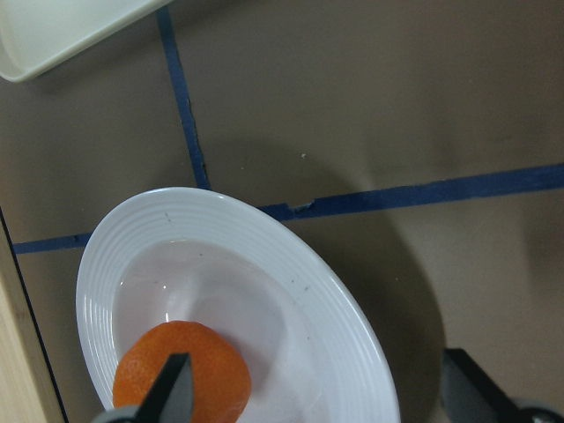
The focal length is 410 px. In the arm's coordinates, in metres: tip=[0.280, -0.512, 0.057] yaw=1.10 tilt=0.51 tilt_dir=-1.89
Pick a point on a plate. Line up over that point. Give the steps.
Plate: at (291, 263)
Spot straight below the gripper: (342, 326)
Gap right in the image: about -0.025 m
Gap up in the image: about 0.027 m
Image right, in the arm's axes = (cos(yaw), sin(yaw)) = (cos(1.10), sin(1.10)) = (0.454, 0.891)
Image up, in the arm's axes = (-sin(yaw), cos(yaw)) = (-0.891, 0.454)
Move = gap right * image right + gap up * image up = -0.025 * (0.454, 0.891) + 0.027 * (-0.891, 0.454) = (-0.035, -0.010) m
Goal = tip + move = (0.280, -0.512) + (-0.035, -0.010) = (0.245, -0.522) m
Length of the move = sqrt((-0.035)^2 + (-0.010)^2) = 0.036 m
Already lined up (within 0.02 m)? 0.036 >= 0.02, so no
